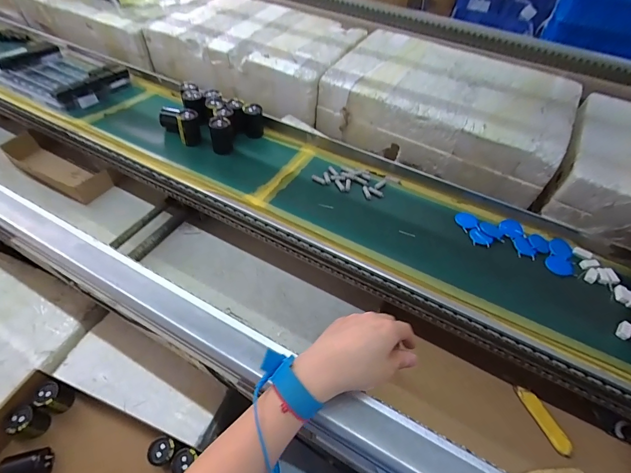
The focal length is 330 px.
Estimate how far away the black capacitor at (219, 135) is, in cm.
57.3
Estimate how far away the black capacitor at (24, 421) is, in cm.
47.8
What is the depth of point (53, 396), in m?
0.486
